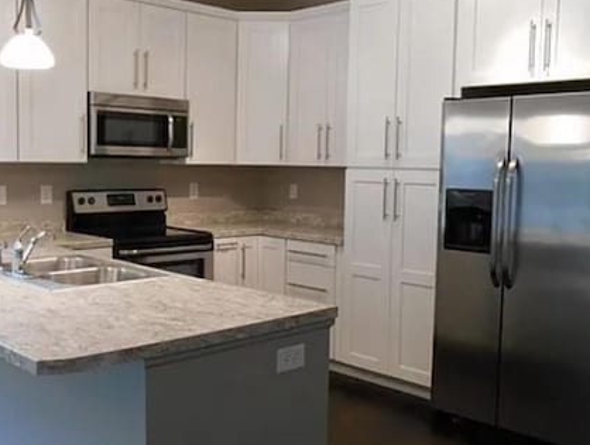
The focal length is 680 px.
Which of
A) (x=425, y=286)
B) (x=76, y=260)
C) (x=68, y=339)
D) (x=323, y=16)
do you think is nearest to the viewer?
(x=68, y=339)

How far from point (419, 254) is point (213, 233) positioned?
4.51 ft

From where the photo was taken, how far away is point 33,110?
12.7ft

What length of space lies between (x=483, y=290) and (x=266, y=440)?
1.64 metres

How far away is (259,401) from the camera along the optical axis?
84.3 inches

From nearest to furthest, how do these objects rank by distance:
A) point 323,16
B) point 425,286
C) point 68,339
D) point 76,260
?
point 68,339, point 76,260, point 425,286, point 323,16

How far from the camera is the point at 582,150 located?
9.97 ft

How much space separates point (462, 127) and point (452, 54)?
0.55 meters

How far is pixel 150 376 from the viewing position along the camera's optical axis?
6.05 ft

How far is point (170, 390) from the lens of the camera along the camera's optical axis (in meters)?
1.90

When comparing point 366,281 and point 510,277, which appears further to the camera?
point 366,281

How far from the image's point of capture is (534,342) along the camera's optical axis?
3229mm

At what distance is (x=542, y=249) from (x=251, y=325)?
172 centimetres

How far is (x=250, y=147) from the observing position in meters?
4.91

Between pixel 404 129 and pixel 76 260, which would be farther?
pixel 404 129

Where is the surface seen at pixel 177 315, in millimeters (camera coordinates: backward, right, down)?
(-2104, -366, 289)

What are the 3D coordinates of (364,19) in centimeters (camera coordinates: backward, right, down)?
(-416, 42, -123)

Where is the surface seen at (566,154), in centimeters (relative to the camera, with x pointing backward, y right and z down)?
(-309, 120, -30)

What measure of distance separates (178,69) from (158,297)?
252cm

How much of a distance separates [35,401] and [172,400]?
2.33ft

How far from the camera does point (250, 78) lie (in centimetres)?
488

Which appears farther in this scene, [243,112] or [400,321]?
[243,112]

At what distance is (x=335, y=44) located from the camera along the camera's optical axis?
458 cm
